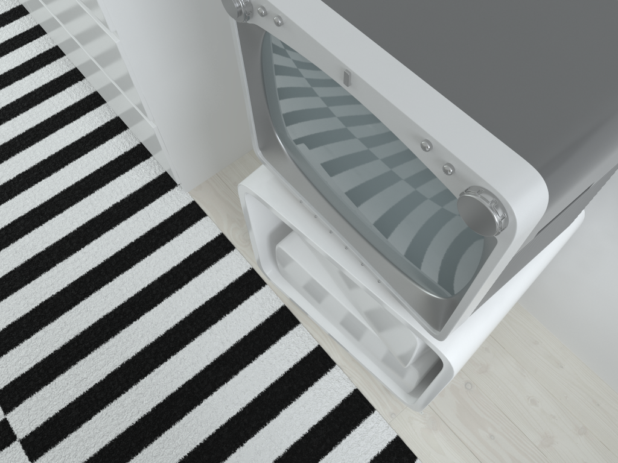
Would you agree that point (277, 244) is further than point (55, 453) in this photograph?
No

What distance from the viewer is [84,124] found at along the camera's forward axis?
155 centimetres

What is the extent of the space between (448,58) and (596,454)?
3.26 ft

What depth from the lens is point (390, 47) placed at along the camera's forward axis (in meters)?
0.50

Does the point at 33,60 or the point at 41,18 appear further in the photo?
the point at 33,60

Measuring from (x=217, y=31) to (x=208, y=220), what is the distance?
485 mm

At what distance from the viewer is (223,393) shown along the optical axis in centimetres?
118

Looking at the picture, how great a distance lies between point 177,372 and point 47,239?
51cm

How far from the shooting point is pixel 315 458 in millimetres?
1116

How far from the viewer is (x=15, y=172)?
1.48 m

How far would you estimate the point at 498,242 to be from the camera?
464mm

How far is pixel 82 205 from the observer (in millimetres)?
1421

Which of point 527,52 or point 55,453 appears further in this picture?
point 55,453

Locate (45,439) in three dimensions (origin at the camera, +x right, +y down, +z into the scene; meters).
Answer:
(-0.56, 0.45, 1.15)

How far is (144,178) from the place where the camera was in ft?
4.78

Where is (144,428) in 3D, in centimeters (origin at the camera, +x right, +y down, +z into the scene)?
(-35, 43, 115)

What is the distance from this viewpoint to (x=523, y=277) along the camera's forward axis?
2.64 ft

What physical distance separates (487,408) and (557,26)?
34.8 inches

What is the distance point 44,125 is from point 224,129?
0.59 meters

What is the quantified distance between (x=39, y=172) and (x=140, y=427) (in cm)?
77

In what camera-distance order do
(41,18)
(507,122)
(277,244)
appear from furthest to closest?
1. (41,18)
2. (277,244)
3. (507,122)

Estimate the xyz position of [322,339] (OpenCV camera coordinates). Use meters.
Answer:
(0.03, 0.25, 1.24)

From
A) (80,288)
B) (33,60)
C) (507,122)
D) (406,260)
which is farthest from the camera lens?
(33,60)
